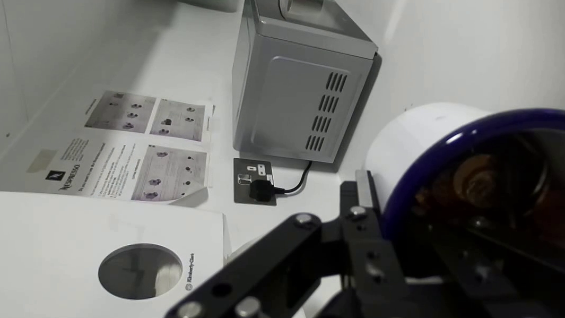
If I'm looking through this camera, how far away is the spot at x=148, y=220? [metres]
0.461 metres.
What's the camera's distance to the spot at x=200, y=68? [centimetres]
116.4 centimetres.
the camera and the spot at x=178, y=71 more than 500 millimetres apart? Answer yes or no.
Yes.
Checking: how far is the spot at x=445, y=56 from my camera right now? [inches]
20.4 inches.
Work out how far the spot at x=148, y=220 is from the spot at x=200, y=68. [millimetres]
798 millimetres.
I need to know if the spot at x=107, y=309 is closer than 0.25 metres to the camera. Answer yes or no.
No.
